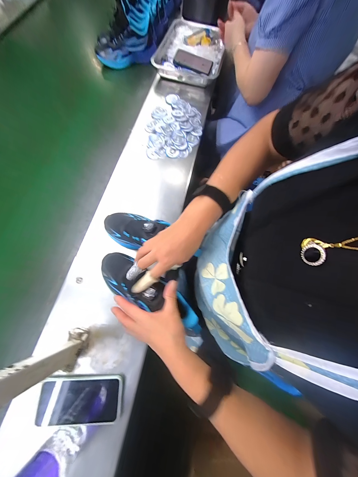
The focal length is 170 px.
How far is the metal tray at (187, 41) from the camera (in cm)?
66.5
